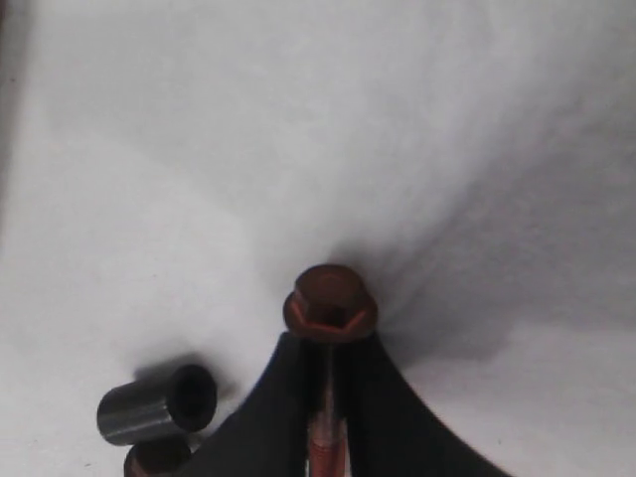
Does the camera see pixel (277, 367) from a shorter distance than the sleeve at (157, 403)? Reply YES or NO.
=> YES
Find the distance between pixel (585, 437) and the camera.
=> 103 millimetres
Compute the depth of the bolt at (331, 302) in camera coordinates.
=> 97 millimetres
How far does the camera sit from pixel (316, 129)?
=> 99 millimetres
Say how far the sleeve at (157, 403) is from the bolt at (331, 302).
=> 61 millimetres
